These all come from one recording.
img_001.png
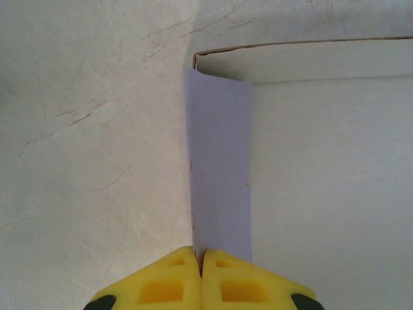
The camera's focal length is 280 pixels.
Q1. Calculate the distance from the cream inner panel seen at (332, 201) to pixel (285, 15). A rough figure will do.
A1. 8 cm

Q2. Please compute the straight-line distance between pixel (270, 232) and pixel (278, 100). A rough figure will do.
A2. 5 cm

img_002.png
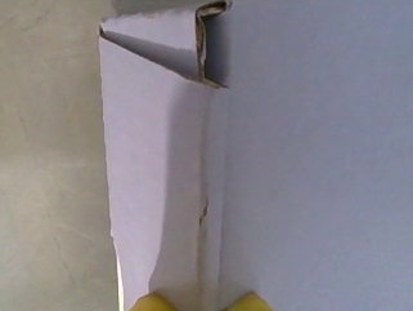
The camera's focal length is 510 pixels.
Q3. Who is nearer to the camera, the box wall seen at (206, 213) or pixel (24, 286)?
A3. the box wall seen at (206, 213)

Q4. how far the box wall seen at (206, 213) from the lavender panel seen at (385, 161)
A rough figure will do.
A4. 5 cm

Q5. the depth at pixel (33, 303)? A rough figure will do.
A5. 12 cm

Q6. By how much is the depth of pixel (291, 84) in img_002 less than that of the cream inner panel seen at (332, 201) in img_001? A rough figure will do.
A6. 4 cm

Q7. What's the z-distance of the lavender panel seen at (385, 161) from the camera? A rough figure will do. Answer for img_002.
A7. 11 cm

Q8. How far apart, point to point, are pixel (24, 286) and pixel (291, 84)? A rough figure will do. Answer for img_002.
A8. 8 cm

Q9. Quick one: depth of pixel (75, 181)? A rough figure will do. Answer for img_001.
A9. 11 cm

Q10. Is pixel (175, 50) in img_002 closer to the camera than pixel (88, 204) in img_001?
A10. yes

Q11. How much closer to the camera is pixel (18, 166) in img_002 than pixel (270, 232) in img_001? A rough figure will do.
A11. 2 cm

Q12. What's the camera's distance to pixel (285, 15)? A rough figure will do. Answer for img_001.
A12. 11 cm

